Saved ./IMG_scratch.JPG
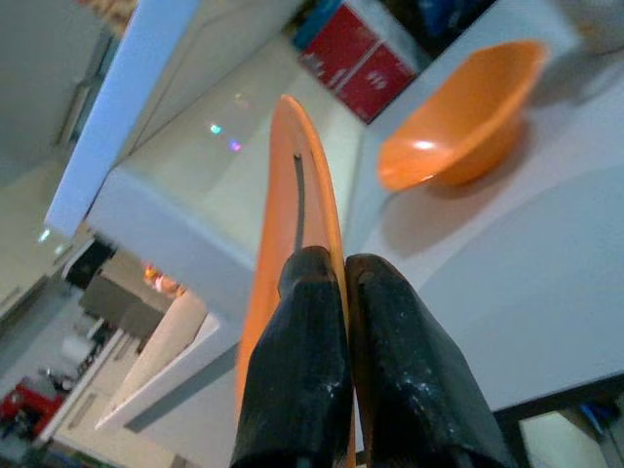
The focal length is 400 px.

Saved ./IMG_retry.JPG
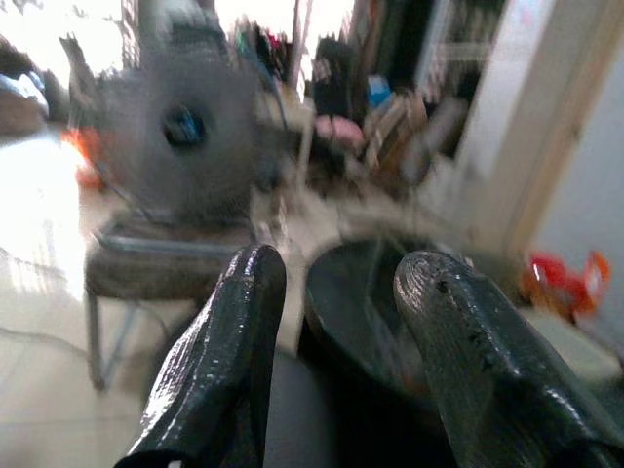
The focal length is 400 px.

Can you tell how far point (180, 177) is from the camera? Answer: Approx. 93.1 centimetres.
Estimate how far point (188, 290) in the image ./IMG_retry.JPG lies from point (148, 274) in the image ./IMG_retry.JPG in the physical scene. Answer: Approx. 9.6 centimetres.
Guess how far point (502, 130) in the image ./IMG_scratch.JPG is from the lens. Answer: Approx. 32.6 centimetres.
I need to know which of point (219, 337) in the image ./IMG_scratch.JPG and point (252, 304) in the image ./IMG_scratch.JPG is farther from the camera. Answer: Point (219, 337) in the image ./IMG_scratch.JPG.
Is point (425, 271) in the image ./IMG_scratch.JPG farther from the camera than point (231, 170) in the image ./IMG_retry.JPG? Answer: No.
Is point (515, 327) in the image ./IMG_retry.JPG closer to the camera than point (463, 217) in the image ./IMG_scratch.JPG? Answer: Yes.
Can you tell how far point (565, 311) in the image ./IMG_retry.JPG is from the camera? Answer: Approx. 99.3 centimetres.
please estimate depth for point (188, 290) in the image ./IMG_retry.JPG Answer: Approx. 93.4 centimetres.
